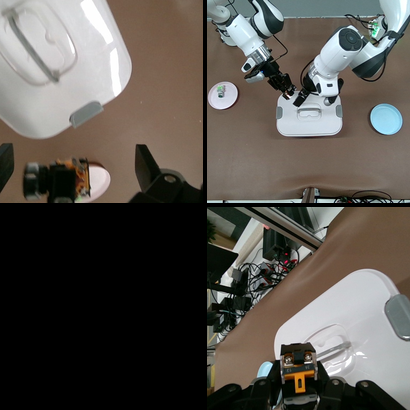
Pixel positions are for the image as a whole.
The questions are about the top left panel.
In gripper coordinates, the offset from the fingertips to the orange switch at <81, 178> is three millimetres right, seventy-five millimetres down and ninety millimetres forward.
